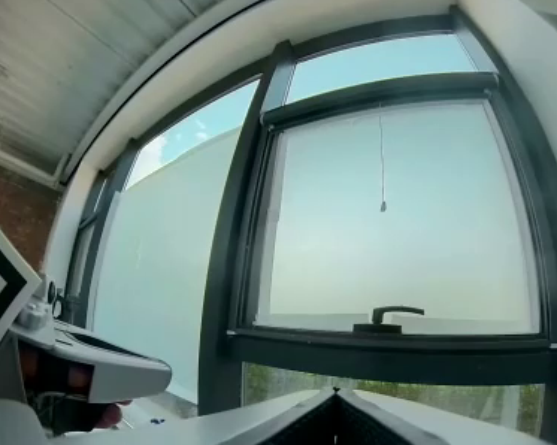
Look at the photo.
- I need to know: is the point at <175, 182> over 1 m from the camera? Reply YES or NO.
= YES.
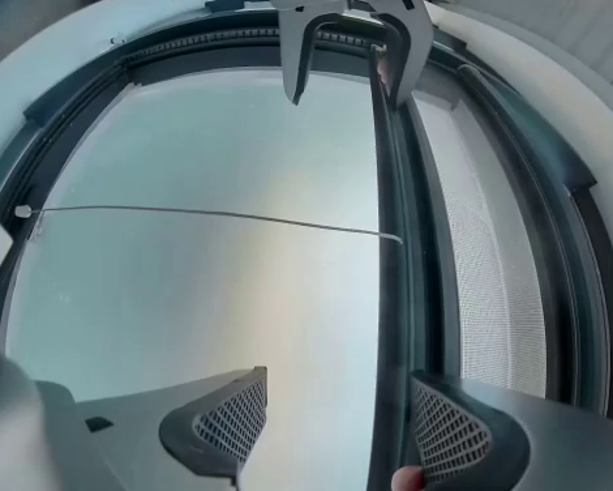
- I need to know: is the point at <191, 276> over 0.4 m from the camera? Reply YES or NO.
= NO.
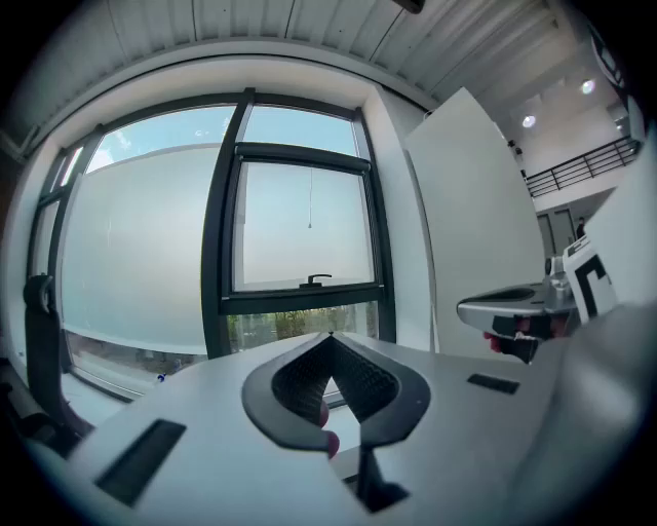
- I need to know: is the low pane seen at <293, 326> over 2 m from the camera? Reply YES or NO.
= NO.
